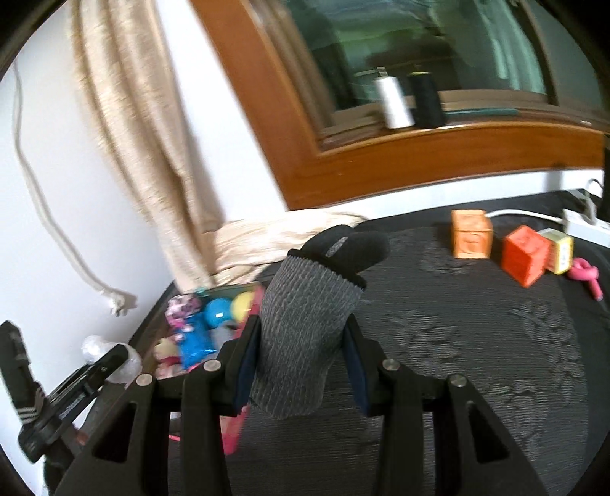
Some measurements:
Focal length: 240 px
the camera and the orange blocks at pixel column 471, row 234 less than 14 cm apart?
No
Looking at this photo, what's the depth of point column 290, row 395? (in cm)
9.3 cm
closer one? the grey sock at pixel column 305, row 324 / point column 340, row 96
The grey sock at pixel column 305, row 324
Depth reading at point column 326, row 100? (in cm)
44.7 cm
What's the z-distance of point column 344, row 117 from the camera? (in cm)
46.2 cm
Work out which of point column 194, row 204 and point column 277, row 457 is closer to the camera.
Point column 277, row 457
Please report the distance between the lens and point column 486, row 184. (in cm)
35.1 cm
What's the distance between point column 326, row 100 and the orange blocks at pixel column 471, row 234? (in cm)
41.9 cm
